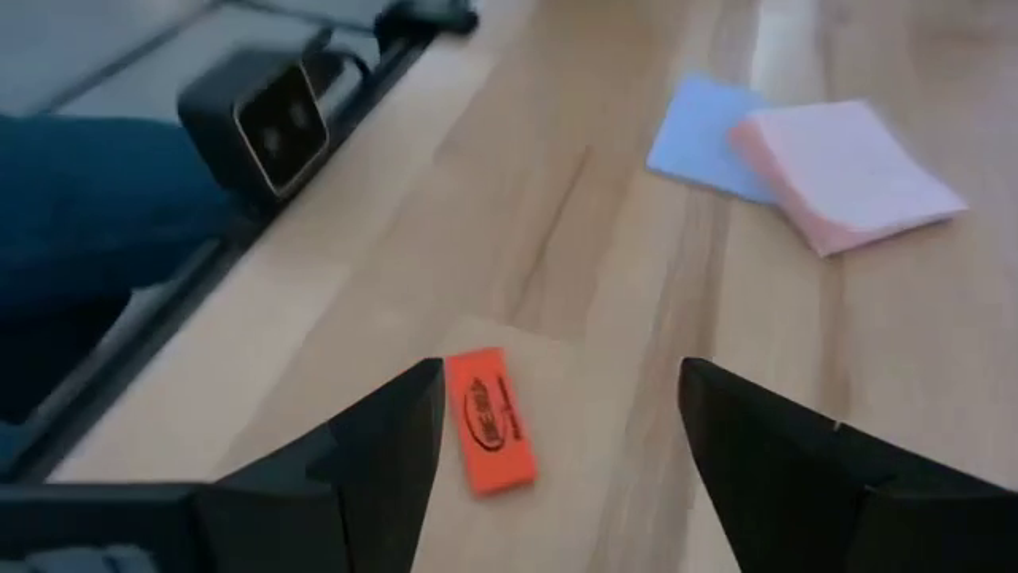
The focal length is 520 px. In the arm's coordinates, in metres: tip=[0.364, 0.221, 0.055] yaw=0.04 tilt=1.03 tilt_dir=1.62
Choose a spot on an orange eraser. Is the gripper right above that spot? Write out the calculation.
Orange eraser: pixel (489, 420)
Going straight down, the gripper lands at: (548, 476)
Gap right in the image ≈ -0.018 m
Gap up in the image ≈ 0.015 m
Image right, in the arm's axes = (cos(yaw), sin(yaw)) = (cos(0.04), sin(0.04)) = (0.999, 0.040)
Image up, in the arm's axes = (-sin(yaw), cos(yaw)) = (-0.040, 0.999)
Move = gap right × image right + gap up × image up = -0.018 × (0.999, 0.040) + 0.015 × (-0.040, 0.999) = (-0.019, 0.014) m
Goal = tip + move = (0.364, 0.221) + (-0.019, 0.014) = (0.345, 0.235) m
Distance to move = √((-0.019)² + 0.014²) = 0.024 m
Lined up (within 0.02 m)? 0.024 ≥ 0.02, so no
